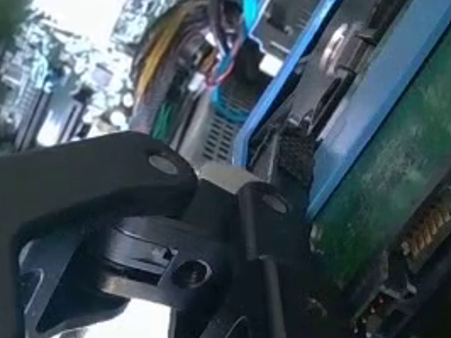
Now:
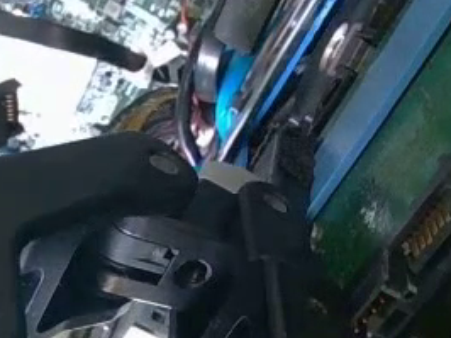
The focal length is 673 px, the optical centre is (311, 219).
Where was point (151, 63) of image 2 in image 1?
out of view
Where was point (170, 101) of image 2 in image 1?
[202, 5]
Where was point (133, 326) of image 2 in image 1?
hidden
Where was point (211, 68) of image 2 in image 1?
out of view
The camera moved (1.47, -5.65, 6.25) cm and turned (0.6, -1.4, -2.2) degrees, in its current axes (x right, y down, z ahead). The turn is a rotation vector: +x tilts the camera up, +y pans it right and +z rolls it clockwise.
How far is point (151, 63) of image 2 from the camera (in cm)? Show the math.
Match in image 1: out of view, so can't triangulate
Depth by eye: about 23.7 cm
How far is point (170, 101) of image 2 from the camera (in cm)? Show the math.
Match in image 1: (202, 5)
Lens distortion: small
Corrected for the turn = (202, 5) rotated by (-0.6, 1.4, 2.2) degrees = (227, 10)
Shift in y = 10 - 101 = -91 px
Pixels from centre = 10 - 219 = -209 px
Depth = (focal length * move down - pixels from centre * move ahead) / shift = (673 * (-5.65) - (-209) * 6.25) / (-91) = (-3802.45 - (-1306.25)) / (-91) = -2496.2 / (-91) = 27.4 cm
